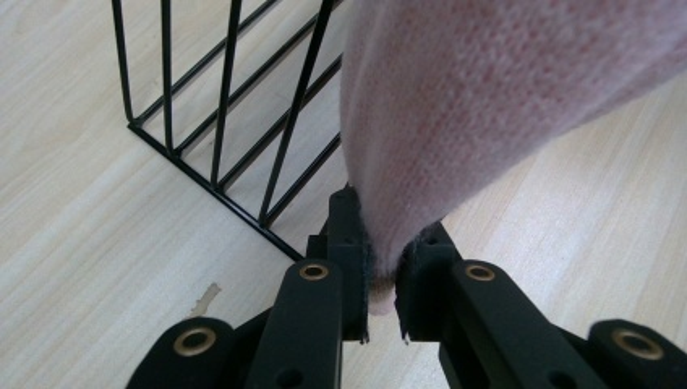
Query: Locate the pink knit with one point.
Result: x=452, y=122
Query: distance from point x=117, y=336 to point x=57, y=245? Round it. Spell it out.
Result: Six centimetres.
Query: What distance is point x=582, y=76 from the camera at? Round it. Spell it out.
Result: Five centimetres.
